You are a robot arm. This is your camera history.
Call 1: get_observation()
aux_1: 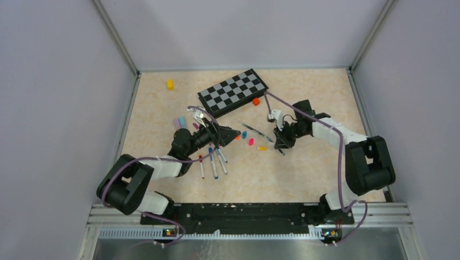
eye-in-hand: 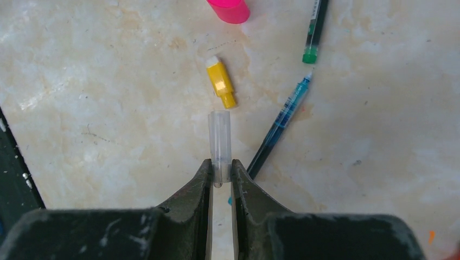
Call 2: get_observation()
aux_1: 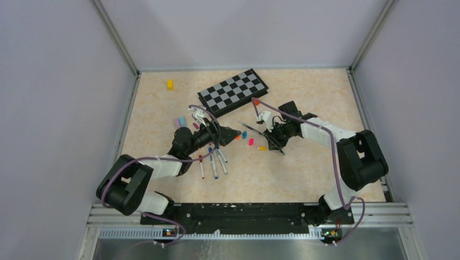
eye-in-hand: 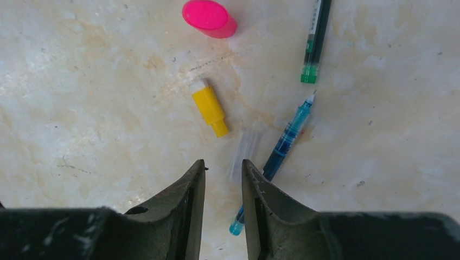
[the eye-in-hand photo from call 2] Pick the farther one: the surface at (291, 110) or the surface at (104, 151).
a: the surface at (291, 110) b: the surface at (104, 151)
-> b
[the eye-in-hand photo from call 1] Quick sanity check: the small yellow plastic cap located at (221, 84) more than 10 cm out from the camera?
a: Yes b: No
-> a
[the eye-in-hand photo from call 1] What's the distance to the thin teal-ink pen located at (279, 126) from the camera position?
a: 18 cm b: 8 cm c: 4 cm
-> a
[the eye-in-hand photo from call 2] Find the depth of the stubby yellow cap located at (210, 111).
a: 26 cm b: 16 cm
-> b
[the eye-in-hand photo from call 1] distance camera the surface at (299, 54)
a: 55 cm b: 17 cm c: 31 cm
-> b
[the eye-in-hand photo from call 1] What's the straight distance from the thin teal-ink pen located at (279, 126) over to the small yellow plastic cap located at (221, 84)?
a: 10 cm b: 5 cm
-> b
